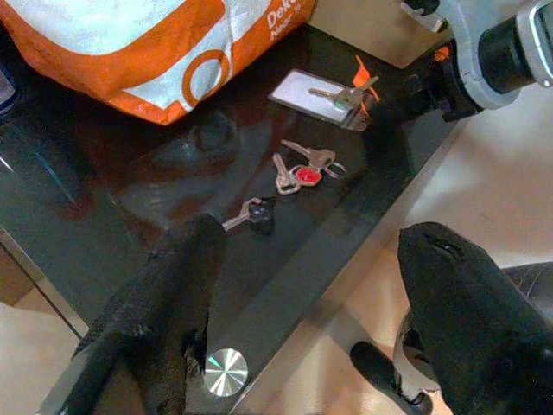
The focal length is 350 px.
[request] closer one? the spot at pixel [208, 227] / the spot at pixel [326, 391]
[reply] the spot at pixel [208, 227]
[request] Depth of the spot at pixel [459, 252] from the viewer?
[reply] 3in
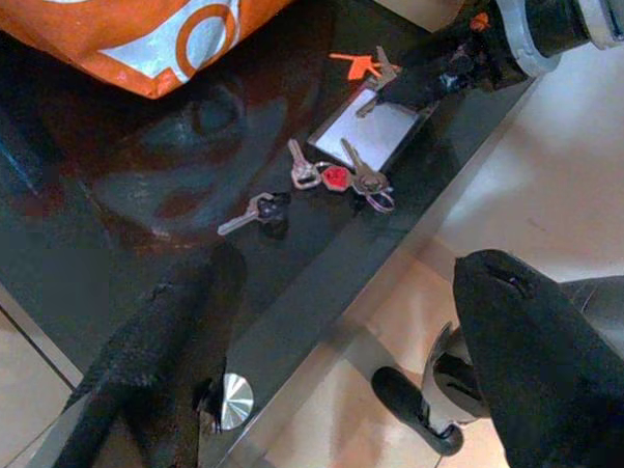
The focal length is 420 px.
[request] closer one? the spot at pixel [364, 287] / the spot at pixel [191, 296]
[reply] the spot at pixel [191, 296]
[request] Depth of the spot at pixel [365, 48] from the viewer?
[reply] 15in
